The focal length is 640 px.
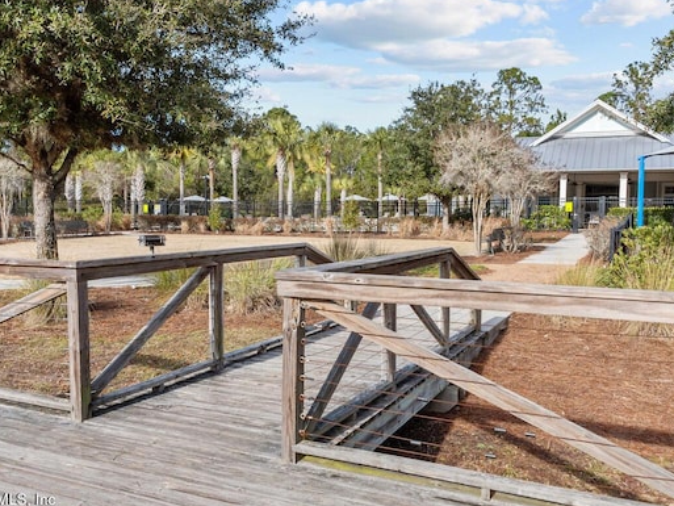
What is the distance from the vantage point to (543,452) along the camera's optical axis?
5.40 m

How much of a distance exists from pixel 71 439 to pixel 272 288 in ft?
18.8

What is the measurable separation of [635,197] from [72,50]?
113 feet

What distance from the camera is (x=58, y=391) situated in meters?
5.98

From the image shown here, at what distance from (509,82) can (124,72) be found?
64.0 meters

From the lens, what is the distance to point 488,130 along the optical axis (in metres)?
20.5

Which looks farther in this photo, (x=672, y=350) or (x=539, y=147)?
(x=539, y=147)

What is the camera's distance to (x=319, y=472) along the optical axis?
3.52m

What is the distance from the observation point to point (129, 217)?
3473 centimetres

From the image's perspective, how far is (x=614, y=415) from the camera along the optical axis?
5.96 meters

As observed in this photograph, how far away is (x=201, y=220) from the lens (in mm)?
34534

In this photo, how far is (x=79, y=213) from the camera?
117ft

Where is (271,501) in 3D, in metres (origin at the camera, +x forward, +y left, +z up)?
(3.16, 0.32, -1.22)

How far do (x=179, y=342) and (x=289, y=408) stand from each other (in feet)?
15.5

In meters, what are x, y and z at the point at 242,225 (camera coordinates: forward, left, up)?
(32.77, 4.87, 1.43)

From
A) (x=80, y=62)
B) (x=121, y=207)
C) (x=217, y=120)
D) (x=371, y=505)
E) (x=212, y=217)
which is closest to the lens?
(x=371, y=505)

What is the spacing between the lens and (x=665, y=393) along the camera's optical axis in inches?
258

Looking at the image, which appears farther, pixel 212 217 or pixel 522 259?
pixel 212 217

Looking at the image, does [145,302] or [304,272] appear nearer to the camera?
[304,272]

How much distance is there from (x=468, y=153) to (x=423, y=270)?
734 centimetres

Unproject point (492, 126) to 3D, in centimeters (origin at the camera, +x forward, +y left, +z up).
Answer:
(2318, -565, 460)

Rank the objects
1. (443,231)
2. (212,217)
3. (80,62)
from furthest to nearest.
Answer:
(212,217)
(443,231)
(80,62)

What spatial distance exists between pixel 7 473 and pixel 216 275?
237 cm
